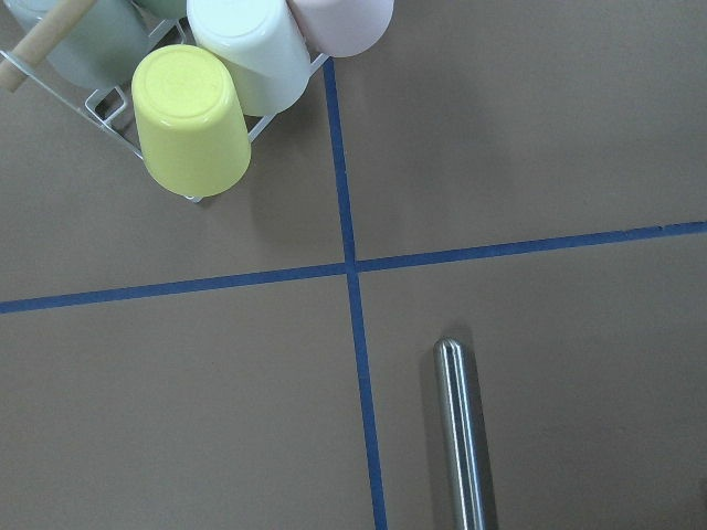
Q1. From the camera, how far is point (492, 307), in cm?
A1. 43.3 centimetres

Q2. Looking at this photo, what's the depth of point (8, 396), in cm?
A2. 43.8 centimetres

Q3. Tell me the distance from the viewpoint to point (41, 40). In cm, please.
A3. 28.2 centimetres

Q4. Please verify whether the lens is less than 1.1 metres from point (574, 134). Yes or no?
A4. Yes

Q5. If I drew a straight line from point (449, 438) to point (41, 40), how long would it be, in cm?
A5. 38.5 centimetres

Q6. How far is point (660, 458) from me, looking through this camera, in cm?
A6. 41.7 centimetres

